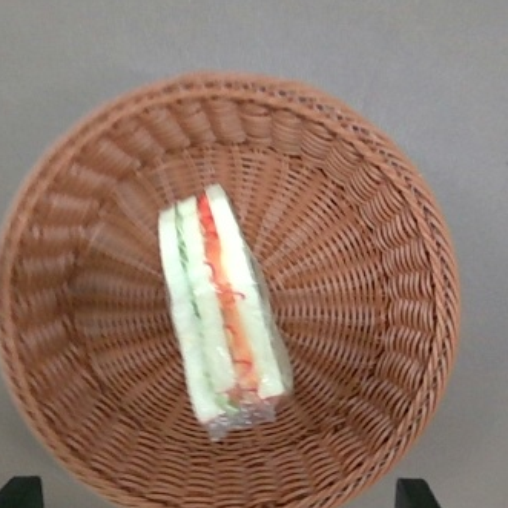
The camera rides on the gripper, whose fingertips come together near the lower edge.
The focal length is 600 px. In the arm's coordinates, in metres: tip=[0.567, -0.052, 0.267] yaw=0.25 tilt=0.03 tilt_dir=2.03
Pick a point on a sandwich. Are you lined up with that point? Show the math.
Sandwich: at (215, 316)
Where the gripper would land: (245, 360)
Gap right in the picture ≈ -0.017 m
Gap up in the picture ≈ 0.020 m
Picture right, in the arm's axes = (cos(yaw), sin(yaw)) = (cos(0.25), sin(0.25)) = (0.969, 0.247)
Picture up, in the arm's axes = (-sin(yaw), cos(yaw)) = (-0.247, 0.969)
Move = gap right * picture right + gap up * picture up = -0.017 * (0.969, 0.247) + 0.020 * (-0.247, 0.969) = (-0.021, 0.015) m
Goal = tip + move = (0.567, -0.052) + (-0.021, 0.015) = (0.546, -0.037) m
Distance to move = sqrt((-0.021)^2 + 0.015^2) = 0.026 m
Lined up (within 0.02 m)? 0.026 >= 0.02, so no
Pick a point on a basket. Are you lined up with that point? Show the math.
Basket: at (379, 382)
Where the gripper would land: (245, 360)
Gap right in the picture ≈ 0.088 m
Gap up in the picture ≈ -0.041 m
Picture right, in the arm's axes = (cos(yaw), sin(yaw)) = (cos(0.25), sin(0.25)) = (0.969, 0.247)
Picture up, in the arm's axes = (-sin(yaw), cos(yaw)) = (-0.247, 0.969)
Move = gap right * picture right + gap up * picture up = 0.088 * (0.969, 0.247) + (-0.041) * (-0.247, 0.969) = (0.095, -0.018) m
Goal = tip + move = (0.567, -0.052) + (0.095, -0.018) = (0.662, -0.070) m
Distance to move = sqrt(0.095^2 + (-0.018)^2) = 0.097 m
Lined up (within 0.02 m)? 0.097 >= 0.02, so no
